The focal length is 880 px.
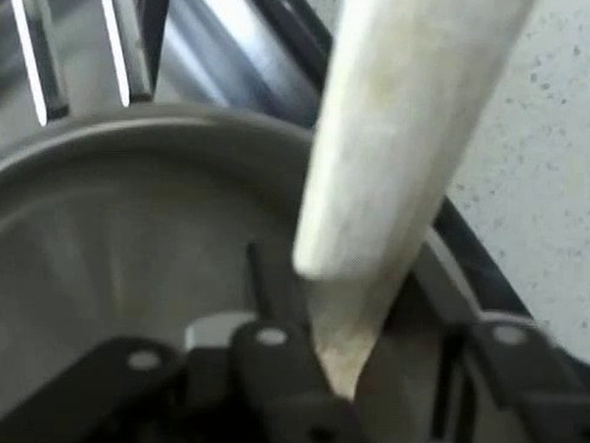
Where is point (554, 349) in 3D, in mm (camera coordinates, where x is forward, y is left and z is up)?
(133, -37, -18)

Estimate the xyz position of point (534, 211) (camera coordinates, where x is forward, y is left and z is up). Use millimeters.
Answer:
(409, -105, 5)

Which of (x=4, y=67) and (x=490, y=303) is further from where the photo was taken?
(x=490, y=303)

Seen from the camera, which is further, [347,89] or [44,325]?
[44,325]

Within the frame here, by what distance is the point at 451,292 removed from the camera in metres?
0.155

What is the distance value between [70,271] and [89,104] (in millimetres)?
155

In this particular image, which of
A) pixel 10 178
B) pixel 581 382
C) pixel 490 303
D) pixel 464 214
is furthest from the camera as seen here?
pixel 464 214

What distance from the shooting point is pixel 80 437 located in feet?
0.339

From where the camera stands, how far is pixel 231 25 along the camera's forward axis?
35.4 centimetres

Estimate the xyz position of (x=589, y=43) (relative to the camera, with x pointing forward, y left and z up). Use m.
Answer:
(0.417, -0.130, 0.080)

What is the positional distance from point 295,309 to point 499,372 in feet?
0.114

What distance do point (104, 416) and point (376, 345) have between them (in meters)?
0.080

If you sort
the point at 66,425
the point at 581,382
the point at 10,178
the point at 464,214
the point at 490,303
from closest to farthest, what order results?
the point at 66,425 < the point at 581,382 < the point at 10,178 < the point at 490,303 < the point at 464,214

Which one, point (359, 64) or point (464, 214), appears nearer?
point (359, 64)

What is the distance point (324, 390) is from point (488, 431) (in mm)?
27

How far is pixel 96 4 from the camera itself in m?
0.342

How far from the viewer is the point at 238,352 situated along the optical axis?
0.126m

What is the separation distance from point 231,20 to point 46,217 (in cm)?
17.6

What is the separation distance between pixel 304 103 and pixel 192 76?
52 millimetres

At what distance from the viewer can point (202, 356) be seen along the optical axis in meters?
0.128

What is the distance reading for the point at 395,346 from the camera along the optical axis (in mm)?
180

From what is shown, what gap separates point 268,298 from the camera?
0.148 meters

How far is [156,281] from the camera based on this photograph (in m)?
0.207
